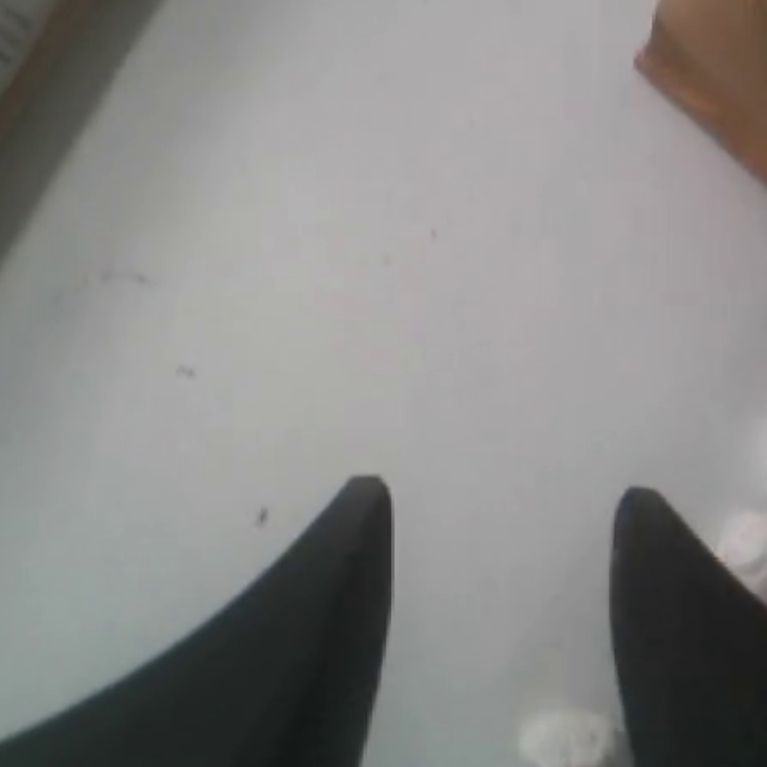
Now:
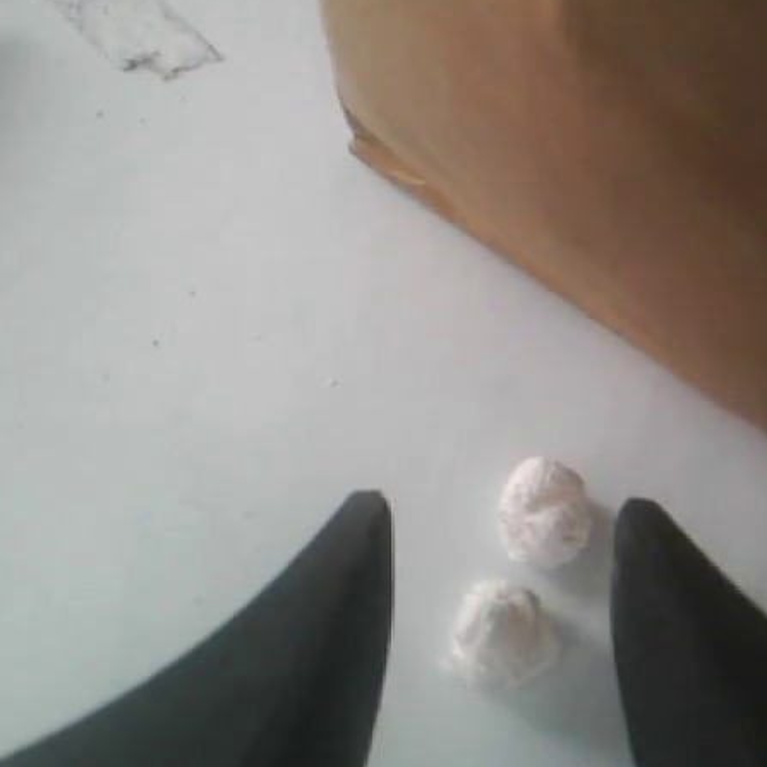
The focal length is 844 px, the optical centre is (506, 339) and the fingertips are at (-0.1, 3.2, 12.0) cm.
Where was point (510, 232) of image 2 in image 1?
out of view
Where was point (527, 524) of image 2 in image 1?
out of view
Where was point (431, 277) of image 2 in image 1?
[708, 208]
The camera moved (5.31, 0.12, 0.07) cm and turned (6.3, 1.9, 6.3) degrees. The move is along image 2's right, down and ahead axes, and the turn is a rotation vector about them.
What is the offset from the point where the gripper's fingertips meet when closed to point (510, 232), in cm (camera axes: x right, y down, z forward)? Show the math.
In image 1: out of view, so can't triangulate
Depth ≈ 16.9 cm
Right of the camera = (x − centre x) × depth / focal length = (510 − 506) × 16.9 / 844 = 0.1 cm
Down from the camera = (y − centre y) × depth / focal length = (232 − 339) × 16.9 / 844 = -2.1 cm
Offset = (right, down, depth) − fingertips = (0.1, -2.1, 16.9) − (-0.1, 3.2, 12.0) = (0.2, -5.3, 4.9) cm
Between the fingers? no
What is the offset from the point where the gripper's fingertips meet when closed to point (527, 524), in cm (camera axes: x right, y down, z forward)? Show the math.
In image 1: out of view, so can't triangulate
Depth ≈ 17.2 cm
Right of the camera = (x − centre x) × depth / focal length = (527 − 506) × 17.2 / 844 = 0.4 cm
Down from the camera = (y − centre y) × depth / focal length = (524 − 339) × 17.2 / 844 = 3.8 cm
Offset = (right, down, depth) − fingertips = (0.4, 3.8, 17.2) − (-0.1, 3.2, 12.0) = (0.5, 0.6, 5.2) cm
Between the fingers? no
